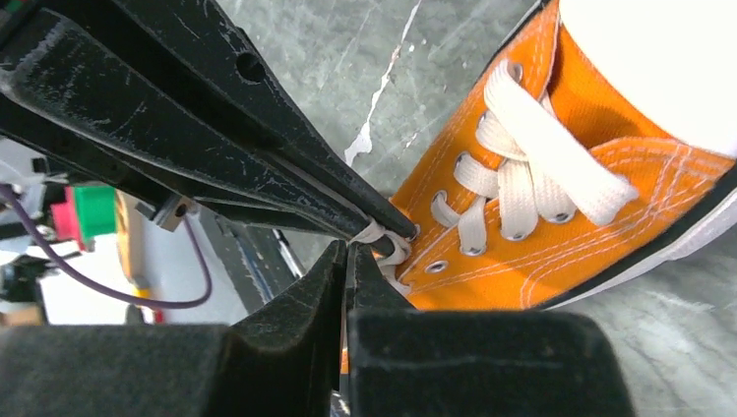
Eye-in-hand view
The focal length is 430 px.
Q: For the spot at <384, 250> and the spot at <28, 278>, which is farther from the camera? Tell me briefly.
A: The farther one is the spot at <28, 278>.
Q: Depth estimate for the spot at <238, 261>, please. Tell me briefly.
A: Close to 434mm.
Q: whats closer to the camera the spot at <194, 284> or the spot at <247, 249>
Tell me briefly.
A: The spot at <247, 249> is closer to the camera.
Q: Give me the range from the camera to the spot at <211, 281>. Tell me briefly.
A: Looks like 471mm.
Q: If I'm looking through this camera, how far away is the spot at <142, 340>? Tell me briefly.
A: About 34mm from the camera.
Q: How far off is the spot at <238, 261> from the spot at <247, 249>? Tell me briefly.
A: 25mm
